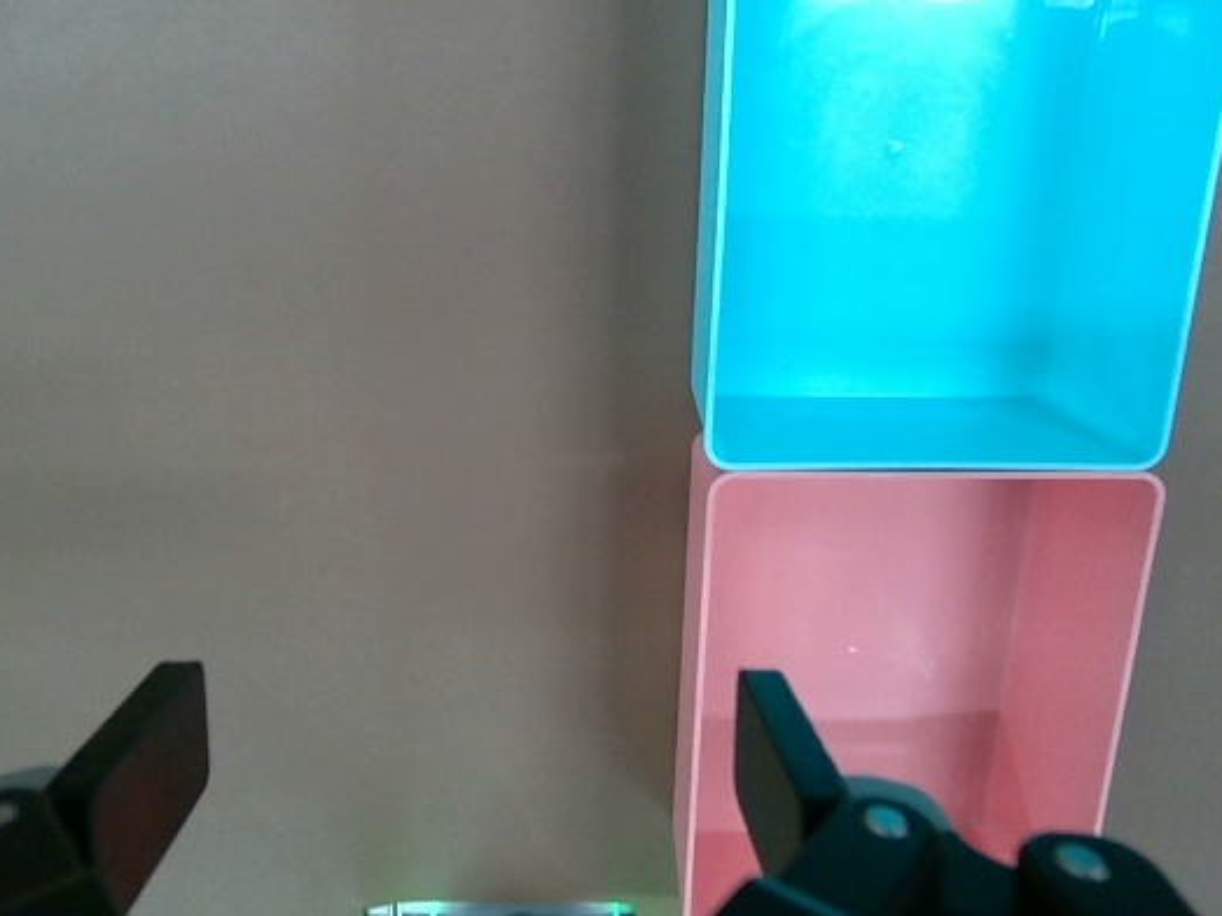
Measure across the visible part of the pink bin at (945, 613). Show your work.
Real size ≈ 24.3 cm
Edge pixels: (684, 679), (1122, 708)
Apparent size = √((1122 - 684)² + (708 - 679)²) = 439 px
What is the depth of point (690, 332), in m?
0.548
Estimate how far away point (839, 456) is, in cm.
47.1
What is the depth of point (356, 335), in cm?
54.6
